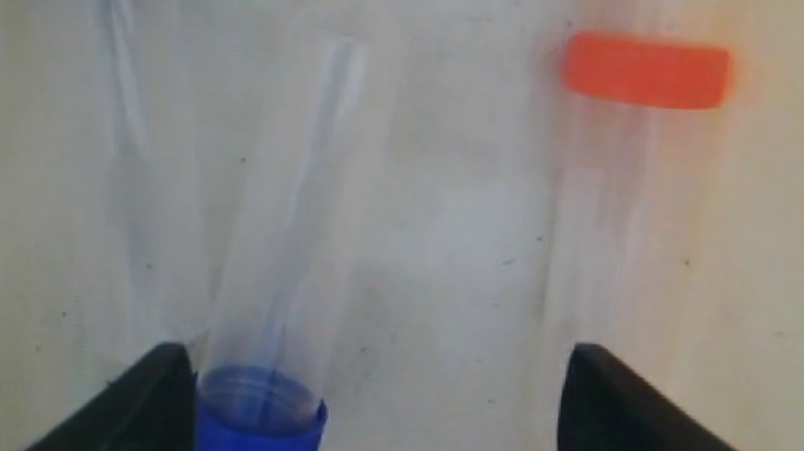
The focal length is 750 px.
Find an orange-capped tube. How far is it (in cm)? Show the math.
Position in the image: (647, 69)
Edge pixels: (563, 61), (730, 82)
Apparent size = √((730 - 563)² + (82 - 61)²) = 168 px
Physical size ≈ 3.7 cm
Depth = focal length × physical size / apparent size = 750 × 3.7 / 168 = 16.5 cm
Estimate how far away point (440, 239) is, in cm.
19.4
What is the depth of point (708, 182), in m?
0.189
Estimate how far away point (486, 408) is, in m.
0.206
